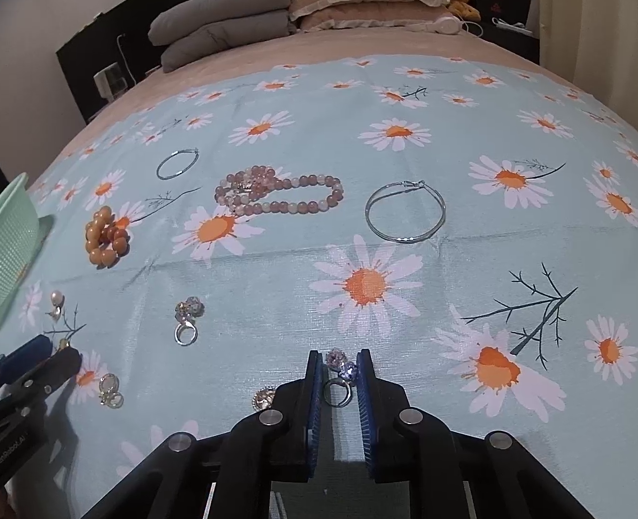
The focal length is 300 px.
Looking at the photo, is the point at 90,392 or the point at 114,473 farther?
the point at 90,392

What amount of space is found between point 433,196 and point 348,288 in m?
0.083

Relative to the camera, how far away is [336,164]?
208mm

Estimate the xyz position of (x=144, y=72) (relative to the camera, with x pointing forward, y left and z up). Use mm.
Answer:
(1322, 1068, 1165)

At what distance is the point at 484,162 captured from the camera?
18.9 centimetres

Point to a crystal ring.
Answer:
(337, 394)

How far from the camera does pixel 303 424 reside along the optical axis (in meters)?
0.072

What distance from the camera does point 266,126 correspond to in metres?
0.272

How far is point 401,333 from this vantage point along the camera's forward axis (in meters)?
0.124

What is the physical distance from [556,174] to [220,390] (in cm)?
26.8

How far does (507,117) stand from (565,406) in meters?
0.282

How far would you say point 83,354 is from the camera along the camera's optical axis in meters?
0.138

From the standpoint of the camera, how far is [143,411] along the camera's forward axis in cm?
11.3

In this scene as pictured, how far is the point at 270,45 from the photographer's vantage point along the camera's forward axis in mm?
793

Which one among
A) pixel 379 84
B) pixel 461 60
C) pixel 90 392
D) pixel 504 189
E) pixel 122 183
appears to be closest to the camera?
pixel 90 392

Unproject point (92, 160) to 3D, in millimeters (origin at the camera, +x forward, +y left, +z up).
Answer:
(378, 385, 177)

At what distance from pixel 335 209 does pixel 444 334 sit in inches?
3.77

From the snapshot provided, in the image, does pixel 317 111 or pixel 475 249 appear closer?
pixel 475 249
